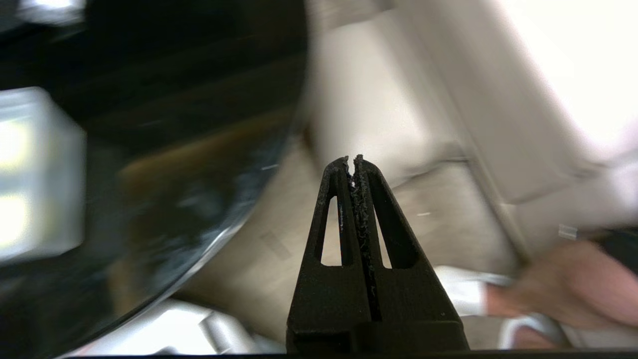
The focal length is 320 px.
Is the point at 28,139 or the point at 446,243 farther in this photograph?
the point at 446,243

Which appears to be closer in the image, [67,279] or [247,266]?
[67,279]

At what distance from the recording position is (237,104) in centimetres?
44.1

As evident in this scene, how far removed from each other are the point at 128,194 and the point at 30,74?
233 mm

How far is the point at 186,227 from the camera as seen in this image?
0.401 m

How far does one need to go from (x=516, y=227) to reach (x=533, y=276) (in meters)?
0.170

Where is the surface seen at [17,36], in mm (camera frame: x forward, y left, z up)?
(457, 431, 204)

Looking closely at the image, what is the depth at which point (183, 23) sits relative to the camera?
46.7 cm

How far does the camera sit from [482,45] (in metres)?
0.633

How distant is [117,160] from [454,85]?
0.726m

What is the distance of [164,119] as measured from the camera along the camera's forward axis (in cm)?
43.4

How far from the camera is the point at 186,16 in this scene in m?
0.469

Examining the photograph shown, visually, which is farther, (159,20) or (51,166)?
(159,20)

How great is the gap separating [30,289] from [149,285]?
0.139 m

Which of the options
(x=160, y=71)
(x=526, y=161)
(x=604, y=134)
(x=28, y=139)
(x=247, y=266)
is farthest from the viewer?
(x=247, y=266)

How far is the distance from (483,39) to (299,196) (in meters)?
0.526

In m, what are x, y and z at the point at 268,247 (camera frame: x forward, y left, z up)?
(0.787, 0.126, -0.166)

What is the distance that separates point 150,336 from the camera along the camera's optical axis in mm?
507

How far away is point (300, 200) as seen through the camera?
2.707ft

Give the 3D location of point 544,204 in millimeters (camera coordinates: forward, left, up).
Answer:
(656, -463, -51)

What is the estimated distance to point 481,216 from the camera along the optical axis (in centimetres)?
81.8

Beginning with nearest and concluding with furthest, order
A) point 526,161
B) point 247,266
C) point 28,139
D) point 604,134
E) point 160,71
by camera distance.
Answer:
1. point 28,139
2. point 160,71
3. point 604,134
4. point 526,161
5. point 247,266

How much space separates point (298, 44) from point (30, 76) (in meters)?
0.377
